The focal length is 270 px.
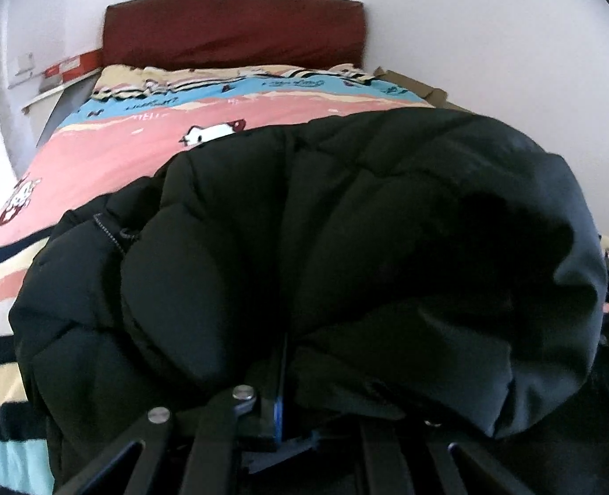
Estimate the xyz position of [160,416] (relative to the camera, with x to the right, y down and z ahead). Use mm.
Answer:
(-43, 49, 60)

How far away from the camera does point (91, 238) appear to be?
142 millimetres

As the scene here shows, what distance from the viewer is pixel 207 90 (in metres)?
0.837

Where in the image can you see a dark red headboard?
(230, 29)

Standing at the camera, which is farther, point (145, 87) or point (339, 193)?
point (145, 87)

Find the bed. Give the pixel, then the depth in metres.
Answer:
(133,147), 0.434 metres

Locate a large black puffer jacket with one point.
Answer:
[346, 246]

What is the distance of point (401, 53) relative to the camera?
3.735 feet

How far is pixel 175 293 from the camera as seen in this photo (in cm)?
10.1

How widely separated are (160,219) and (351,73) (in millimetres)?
1485

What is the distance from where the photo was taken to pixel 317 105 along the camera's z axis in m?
0.768

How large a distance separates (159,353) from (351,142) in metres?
0.134

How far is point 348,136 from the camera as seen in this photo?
13.6 cm

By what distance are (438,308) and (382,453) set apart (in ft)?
0.137

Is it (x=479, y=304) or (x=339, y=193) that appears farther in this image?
(x=339, y=193)

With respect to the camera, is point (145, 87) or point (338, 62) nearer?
point (145, 87)

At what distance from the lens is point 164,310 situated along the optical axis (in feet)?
0.320

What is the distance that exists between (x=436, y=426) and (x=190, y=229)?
0.411ft

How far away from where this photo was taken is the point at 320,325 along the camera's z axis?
9.1cm

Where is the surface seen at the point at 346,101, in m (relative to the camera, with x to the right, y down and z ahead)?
(0.151, -0.532, 0.878)
